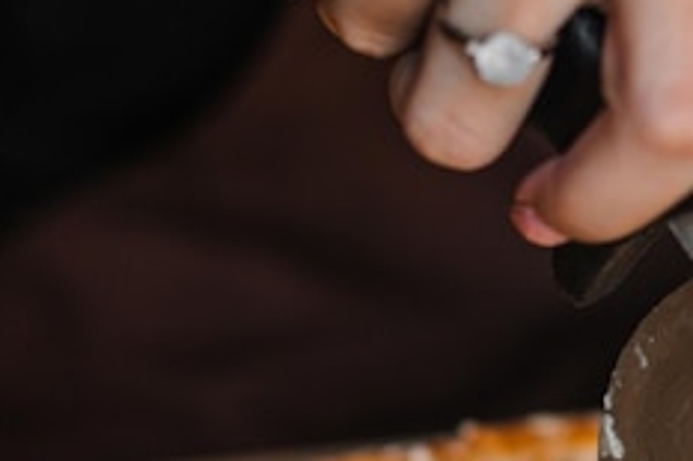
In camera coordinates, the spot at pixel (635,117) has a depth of 0.68 m.
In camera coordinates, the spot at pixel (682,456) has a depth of 0.77 m.
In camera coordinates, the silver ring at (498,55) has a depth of 0.68 m.
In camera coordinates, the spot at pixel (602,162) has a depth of 0.69 m.
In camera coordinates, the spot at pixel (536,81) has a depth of 0.69 m.
